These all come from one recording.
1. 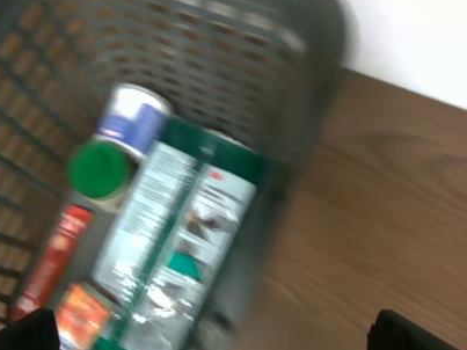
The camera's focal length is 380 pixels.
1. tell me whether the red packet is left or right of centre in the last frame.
Left
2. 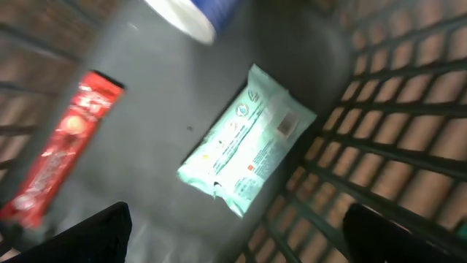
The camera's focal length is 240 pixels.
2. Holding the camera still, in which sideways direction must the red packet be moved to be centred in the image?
Right
